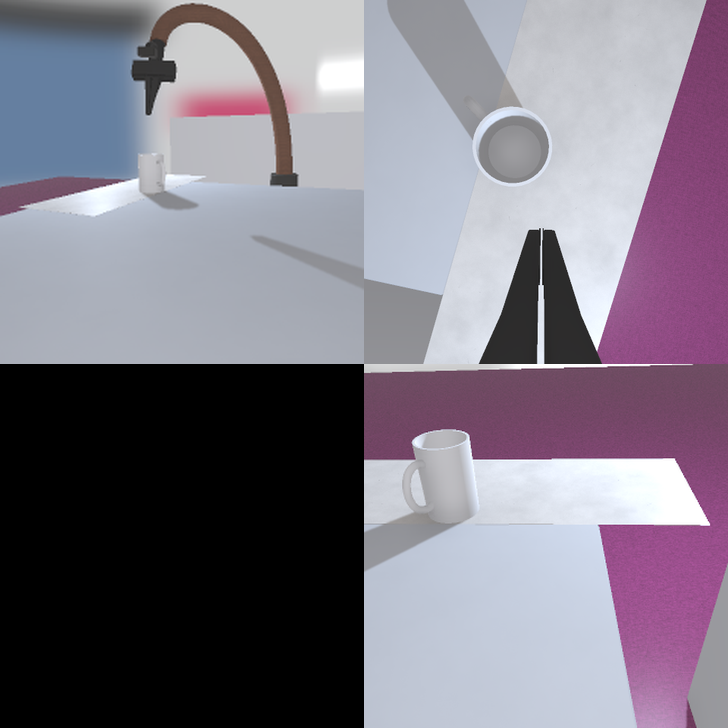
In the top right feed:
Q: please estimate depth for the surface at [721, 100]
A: around 1115 mm
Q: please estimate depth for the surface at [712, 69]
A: around 1104 mm
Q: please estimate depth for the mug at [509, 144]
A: around 354 mm
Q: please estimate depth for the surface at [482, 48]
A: around 348 mm
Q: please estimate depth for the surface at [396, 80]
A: around 341 mm
